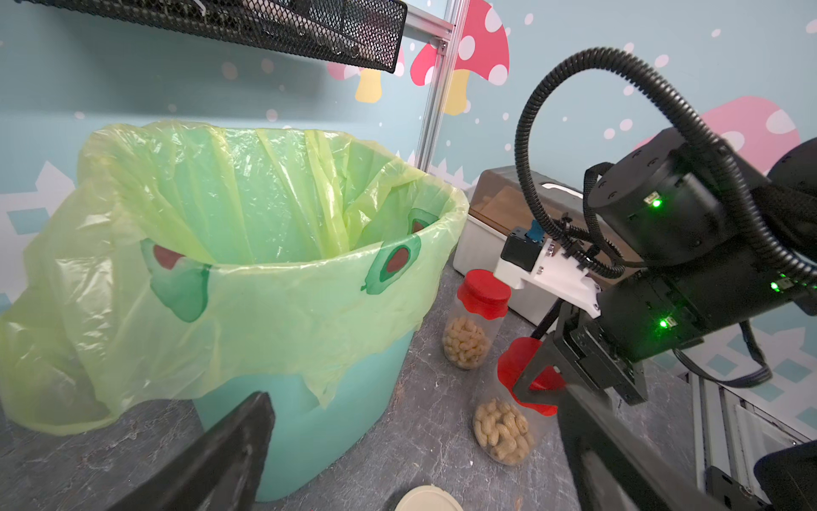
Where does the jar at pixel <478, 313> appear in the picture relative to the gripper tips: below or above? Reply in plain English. The jar at pixel <478, 313> appears above the gripper tips in the picture.
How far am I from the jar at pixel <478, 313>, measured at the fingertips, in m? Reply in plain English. The separation between the fingertips and the jar at pixel <478, 313> measures 0.296 meters.
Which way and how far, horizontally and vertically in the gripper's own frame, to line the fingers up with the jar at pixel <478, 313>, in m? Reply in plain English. Aligning the claw with the jar at pixel <478, 313> in the gripper's own frame takes 0.087 meters to the right and 0.154 meters down.
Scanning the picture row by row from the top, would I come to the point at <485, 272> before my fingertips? Yes.
